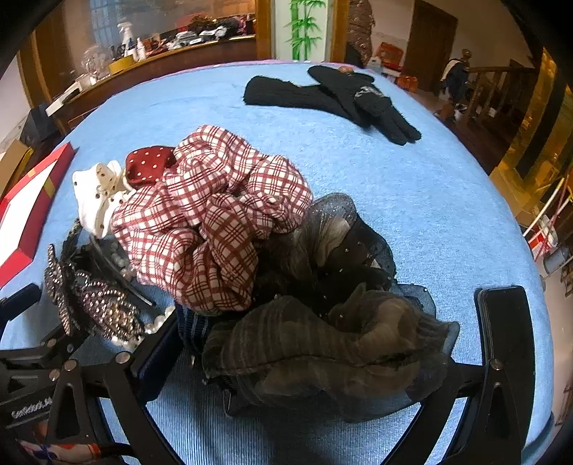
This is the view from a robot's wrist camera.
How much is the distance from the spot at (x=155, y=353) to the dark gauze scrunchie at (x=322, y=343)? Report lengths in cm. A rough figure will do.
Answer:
6 centimeters.
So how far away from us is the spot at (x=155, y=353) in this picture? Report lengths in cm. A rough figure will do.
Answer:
7 centimeters.
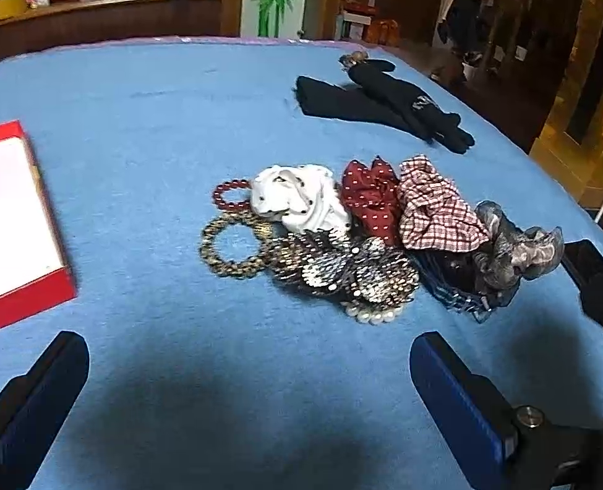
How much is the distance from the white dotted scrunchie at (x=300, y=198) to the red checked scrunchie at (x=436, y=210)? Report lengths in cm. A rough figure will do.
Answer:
10 centimeters.
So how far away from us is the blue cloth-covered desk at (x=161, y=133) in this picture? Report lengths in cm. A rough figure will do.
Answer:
38 centimeters.
